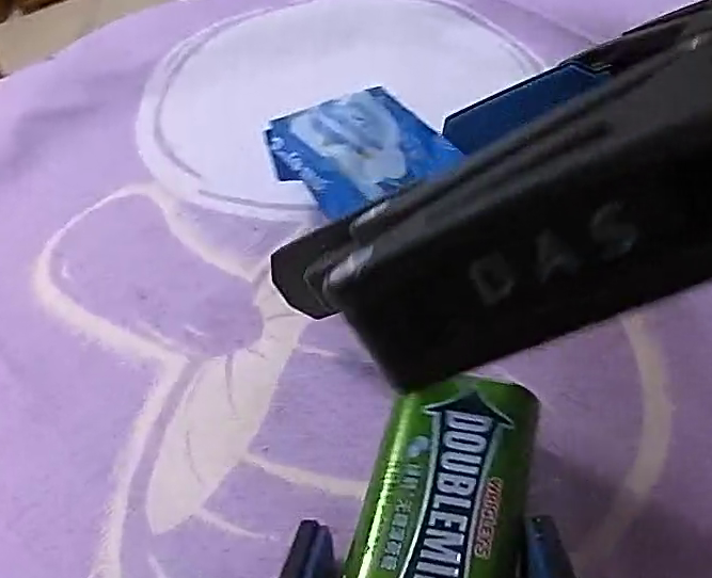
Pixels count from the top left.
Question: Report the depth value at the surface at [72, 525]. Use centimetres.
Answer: 12.0 centimetres.

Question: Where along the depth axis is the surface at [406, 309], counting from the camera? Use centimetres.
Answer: 7.4 centimetres.

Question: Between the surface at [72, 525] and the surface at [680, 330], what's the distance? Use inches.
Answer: 5.6 inches.

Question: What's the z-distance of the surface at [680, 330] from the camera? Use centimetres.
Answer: 14.0 centimetres.

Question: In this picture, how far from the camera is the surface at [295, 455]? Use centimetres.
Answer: 12.8 centimetres.

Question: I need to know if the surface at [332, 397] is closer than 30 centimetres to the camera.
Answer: Yes.

